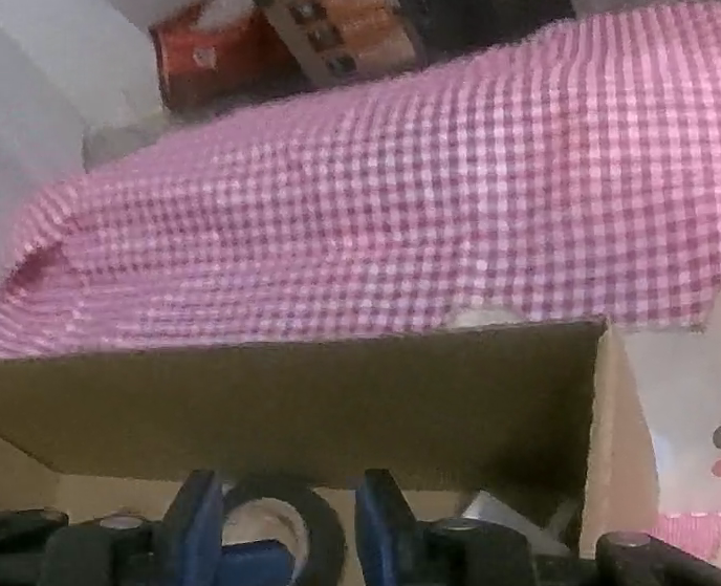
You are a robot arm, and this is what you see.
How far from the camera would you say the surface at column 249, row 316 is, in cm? 39 cm.
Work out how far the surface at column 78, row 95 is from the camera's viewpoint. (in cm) 146 cm.
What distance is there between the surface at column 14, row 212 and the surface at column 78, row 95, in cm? 29 cm.
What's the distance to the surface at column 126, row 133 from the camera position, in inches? 58 in.
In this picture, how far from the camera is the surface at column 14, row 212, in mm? 1337 mm.
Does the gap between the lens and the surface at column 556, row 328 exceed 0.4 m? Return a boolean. False
